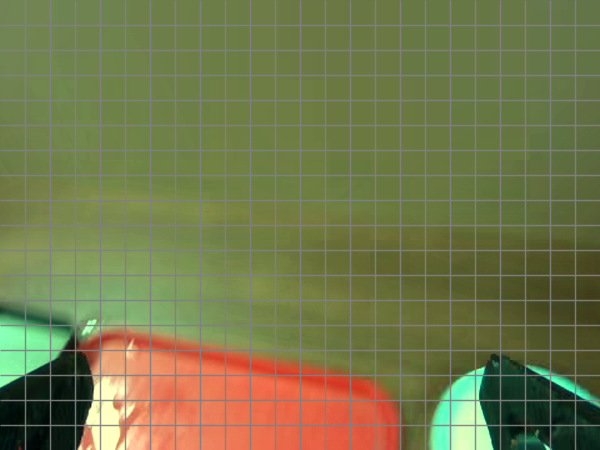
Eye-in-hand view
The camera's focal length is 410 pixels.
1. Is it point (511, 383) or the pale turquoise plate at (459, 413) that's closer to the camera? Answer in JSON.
{"value": "point (511, 383)"}
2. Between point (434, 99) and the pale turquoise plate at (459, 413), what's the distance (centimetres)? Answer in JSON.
{"value_cm": 34.7}
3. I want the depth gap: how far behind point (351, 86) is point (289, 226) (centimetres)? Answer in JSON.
{"value_cm": 16.8}
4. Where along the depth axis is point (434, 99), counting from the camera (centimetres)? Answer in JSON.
{"value_cm": 47.0}
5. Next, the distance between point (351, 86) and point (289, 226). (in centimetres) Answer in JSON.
{"value_cm": 24.9}
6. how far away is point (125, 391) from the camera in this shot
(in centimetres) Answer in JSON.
{"value_cm": 48.4}
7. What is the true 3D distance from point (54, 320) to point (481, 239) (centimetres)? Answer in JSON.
{"value_cm": 62.4}
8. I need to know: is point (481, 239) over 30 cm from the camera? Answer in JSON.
{"value": true}
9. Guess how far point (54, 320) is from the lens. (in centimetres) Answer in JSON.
{"value_cm": 54.9}
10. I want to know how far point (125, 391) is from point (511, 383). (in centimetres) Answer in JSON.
{"value_cm": 50.4}
